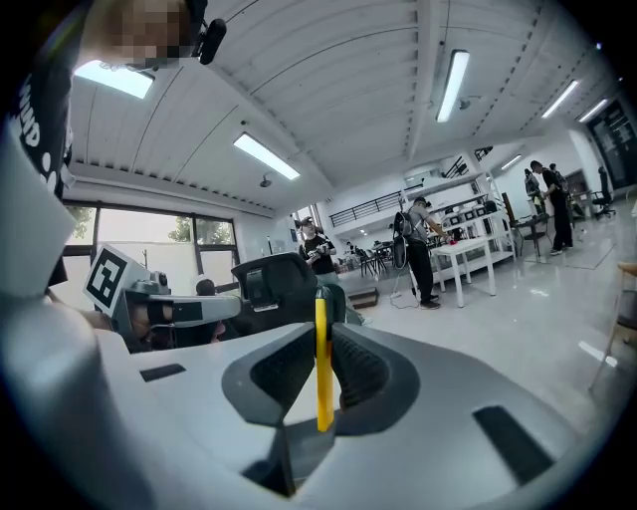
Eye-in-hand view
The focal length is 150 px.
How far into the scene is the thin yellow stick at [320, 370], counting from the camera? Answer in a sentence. The depth is 0.10 m.
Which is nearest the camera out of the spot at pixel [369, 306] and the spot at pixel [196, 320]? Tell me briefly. The spot at pixel [196, 320], by the look of it.
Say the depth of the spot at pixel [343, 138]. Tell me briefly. Around 2.20 m.
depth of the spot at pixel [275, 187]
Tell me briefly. 3.22 m, roughly.
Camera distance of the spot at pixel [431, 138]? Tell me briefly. 2.28 m or so.
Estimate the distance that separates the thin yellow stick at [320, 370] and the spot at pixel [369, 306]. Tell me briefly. About 3.10 m, straight-line.
